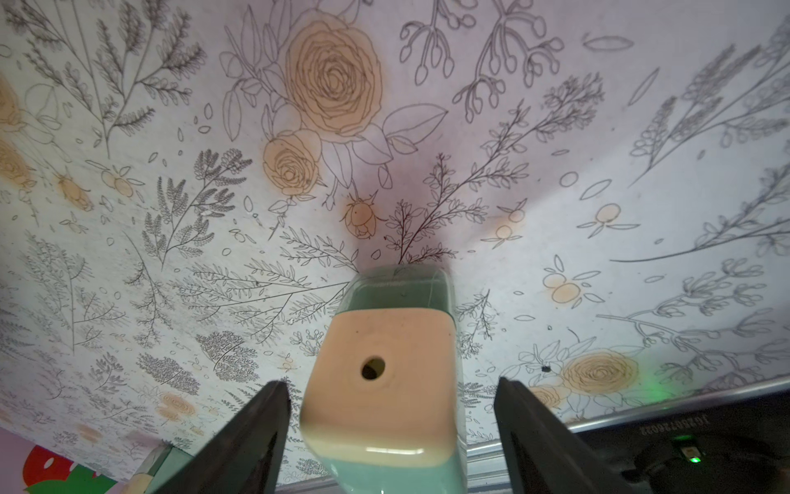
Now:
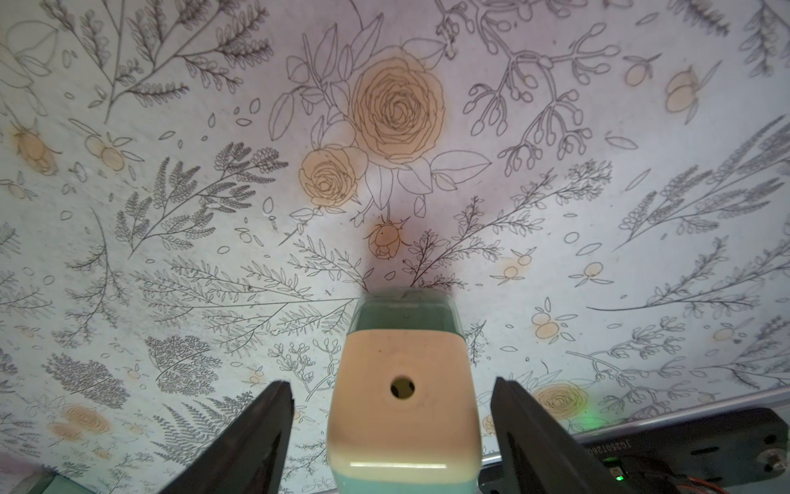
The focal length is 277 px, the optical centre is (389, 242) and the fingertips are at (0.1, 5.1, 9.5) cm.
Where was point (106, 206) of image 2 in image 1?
[132, 228]
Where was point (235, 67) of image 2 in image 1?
[181, 78]
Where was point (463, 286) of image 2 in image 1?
[454, 255]
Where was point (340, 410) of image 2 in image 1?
[314, 393]
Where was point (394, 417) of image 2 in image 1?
[359, 400]
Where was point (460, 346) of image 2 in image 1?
[442, 322]
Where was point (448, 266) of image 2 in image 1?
[431, 235]
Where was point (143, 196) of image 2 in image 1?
[154, 215]
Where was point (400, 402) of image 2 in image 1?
[368, 384]
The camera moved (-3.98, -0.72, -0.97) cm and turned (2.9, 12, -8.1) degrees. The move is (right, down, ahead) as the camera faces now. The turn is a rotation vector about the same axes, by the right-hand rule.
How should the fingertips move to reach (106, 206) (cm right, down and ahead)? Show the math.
In image 1: (132, 228)
Lens distortion: small
Without the rotation = (132, 228) rotated by (-2.9, -12, 8.1) degrees = (3, 190)
Parallax in x = 3 − 106 = -103 px
Pixels from centre = 3 − 389 = -386 px
Depth = (focal length × move right − pixels from centre × move ahead) / parallax = (277 × (-3.98) − (-386) × (-0.97)) / (-103) = (-1102.46 − 374.42) / (-103) = -1476.88 / (-103) = 14.3 cm
Right of the camera ≈ -14.6 cm
Down from the camera ≈ -1.7 cm
Offset = (right, down, depth) − fingertips = (-14.6, -1.7, 14.3) − (0.1, 5.1, 9.5) = (-14.7, -6.8, 4.8) cm
Between the fingers? no
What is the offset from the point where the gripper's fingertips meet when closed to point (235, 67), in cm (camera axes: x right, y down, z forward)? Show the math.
In image 1: (181, 78)
Lens distortion: small
Without the rotation = (181, 78) rotated by (-2.9, -12, 8.1) degrees = (113, 30)
Parallax in x = 113 − 235 = -122 px
Pixels from centre = 113 − 389 = -276 px
Depth = (focal length × move right − pixels from centre × move ahead) / parallax = (277 × (-3.98) − (-276) × (-0.97)) / (-122) = (-1102.46 − 267.72) / (-122) = -1370.18 / (-122) = 11.2 cm
Right of the camera ≈ -6.3 cm
Down from the camera ≈ -6.6 cm
Offset = (right, down, depth) − fingertips = (-6.3, -6.6, 11.2) − (0.1, 5.1, 9.5) = (-6.4, -11.7, 1.7) cm
Between the fingers? no
